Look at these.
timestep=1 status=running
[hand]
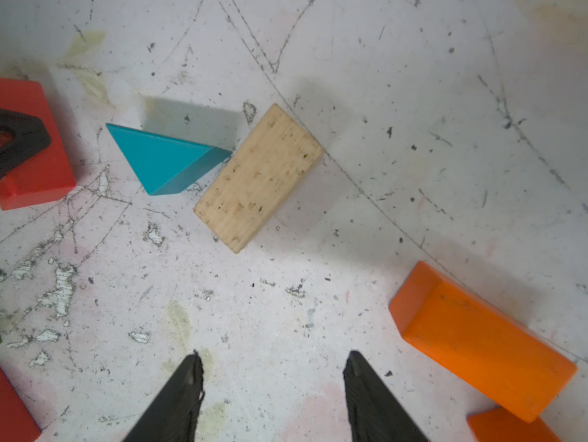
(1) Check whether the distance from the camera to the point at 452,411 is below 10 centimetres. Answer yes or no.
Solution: No
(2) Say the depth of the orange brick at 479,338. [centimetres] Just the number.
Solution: 12.4
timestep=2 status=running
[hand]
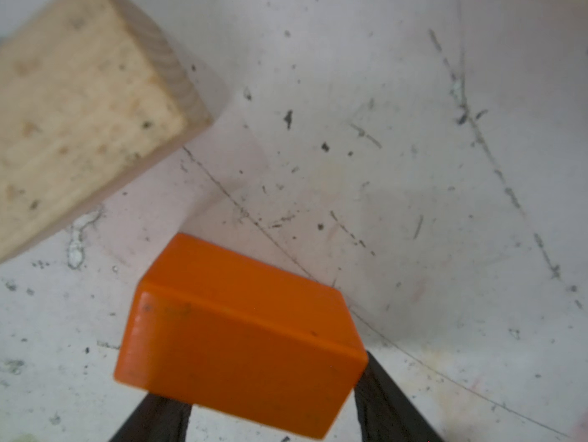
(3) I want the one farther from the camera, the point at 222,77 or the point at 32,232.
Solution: point at 222,77
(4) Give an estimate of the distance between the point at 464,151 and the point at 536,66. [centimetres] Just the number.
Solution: 2.8
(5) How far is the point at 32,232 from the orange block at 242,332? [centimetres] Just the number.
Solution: 5.1
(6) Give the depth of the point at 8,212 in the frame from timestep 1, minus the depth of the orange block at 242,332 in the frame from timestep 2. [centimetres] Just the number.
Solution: 10.5
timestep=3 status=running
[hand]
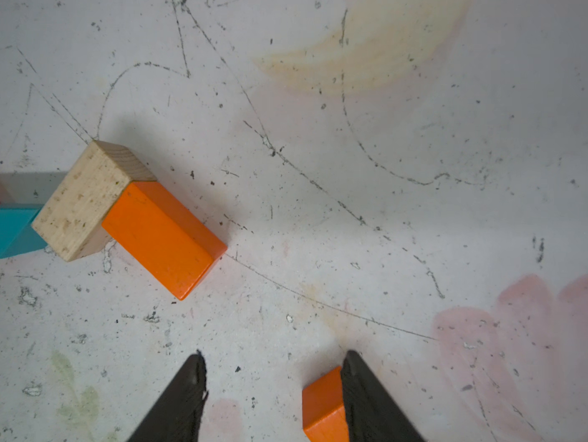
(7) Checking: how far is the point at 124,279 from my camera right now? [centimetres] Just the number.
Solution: 17.8
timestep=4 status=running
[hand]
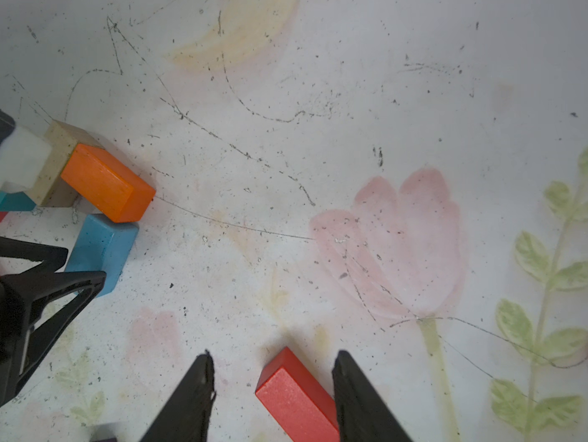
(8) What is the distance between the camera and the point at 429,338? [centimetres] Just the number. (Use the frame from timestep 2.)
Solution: 11.2
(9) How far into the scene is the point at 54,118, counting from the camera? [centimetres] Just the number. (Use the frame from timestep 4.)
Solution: 23.4
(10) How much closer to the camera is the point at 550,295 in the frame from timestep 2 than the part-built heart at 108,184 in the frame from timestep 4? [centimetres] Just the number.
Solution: 8.8
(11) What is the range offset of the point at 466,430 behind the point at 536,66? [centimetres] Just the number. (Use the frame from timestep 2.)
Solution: 4.3
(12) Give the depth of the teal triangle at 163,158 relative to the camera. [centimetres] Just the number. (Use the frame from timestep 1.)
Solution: 12.6
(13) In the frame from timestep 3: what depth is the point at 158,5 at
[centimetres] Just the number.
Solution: 15.9
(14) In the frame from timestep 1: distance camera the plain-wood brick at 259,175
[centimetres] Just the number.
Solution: 12.4
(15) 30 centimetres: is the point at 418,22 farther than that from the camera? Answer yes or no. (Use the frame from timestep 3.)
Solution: No
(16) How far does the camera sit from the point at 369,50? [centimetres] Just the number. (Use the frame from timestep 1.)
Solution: 13.9
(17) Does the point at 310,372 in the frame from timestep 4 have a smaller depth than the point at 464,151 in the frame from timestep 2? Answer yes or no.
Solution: No
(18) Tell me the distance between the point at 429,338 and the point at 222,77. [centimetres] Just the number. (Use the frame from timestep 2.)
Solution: 11.1
